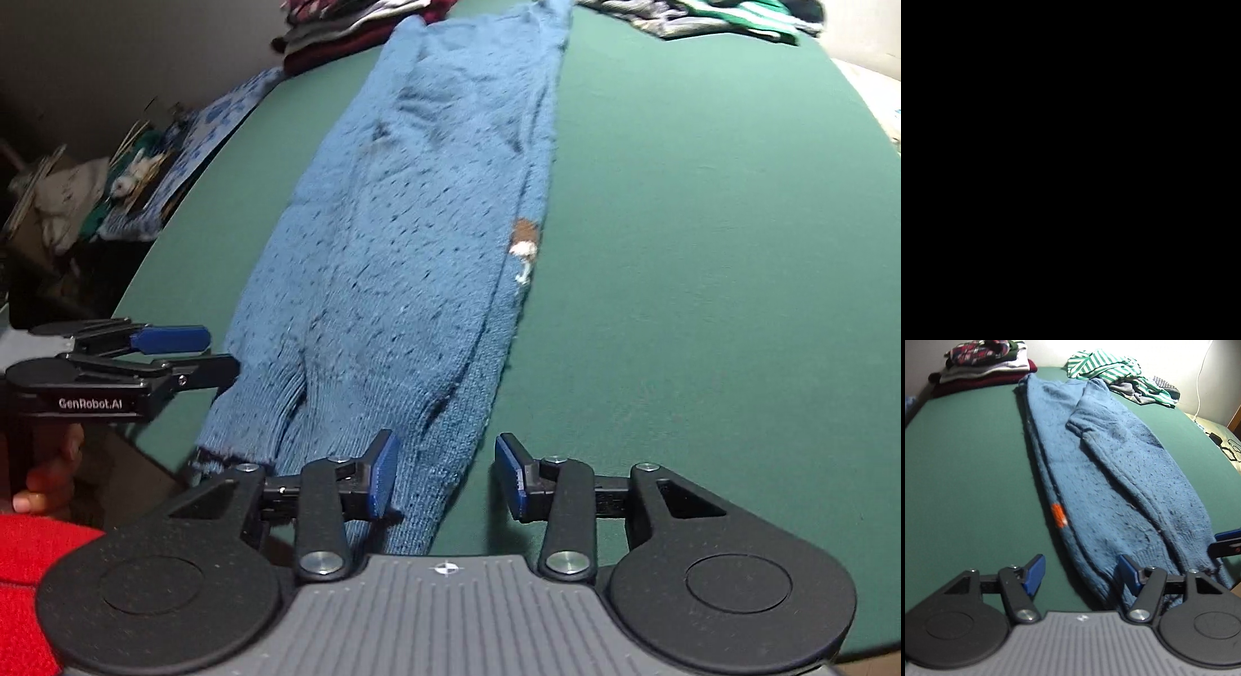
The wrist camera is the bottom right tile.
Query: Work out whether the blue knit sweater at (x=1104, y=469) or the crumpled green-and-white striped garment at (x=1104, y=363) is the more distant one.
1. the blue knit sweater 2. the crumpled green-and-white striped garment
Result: 2.
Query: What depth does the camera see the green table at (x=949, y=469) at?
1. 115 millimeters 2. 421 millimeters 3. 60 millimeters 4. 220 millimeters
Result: 4.
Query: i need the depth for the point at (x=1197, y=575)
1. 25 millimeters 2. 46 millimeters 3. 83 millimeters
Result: 3.
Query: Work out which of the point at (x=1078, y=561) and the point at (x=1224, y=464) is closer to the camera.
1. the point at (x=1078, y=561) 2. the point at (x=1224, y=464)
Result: 1.
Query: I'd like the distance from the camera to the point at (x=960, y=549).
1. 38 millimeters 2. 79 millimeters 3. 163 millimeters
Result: 3.
